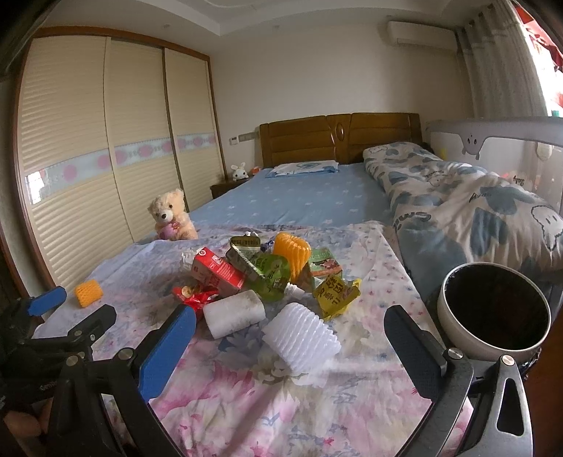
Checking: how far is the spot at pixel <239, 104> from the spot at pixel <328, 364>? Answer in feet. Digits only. 9.3
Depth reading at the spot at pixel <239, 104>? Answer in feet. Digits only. 8.0
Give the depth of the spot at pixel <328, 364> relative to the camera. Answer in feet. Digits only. 0.7
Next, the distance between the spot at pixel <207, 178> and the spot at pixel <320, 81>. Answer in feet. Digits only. 5.6
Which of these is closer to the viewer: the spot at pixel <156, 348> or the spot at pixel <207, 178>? spot at pixel <156, 348>
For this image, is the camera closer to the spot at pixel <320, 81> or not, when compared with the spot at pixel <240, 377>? nope
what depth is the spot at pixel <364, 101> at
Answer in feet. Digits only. 6.7
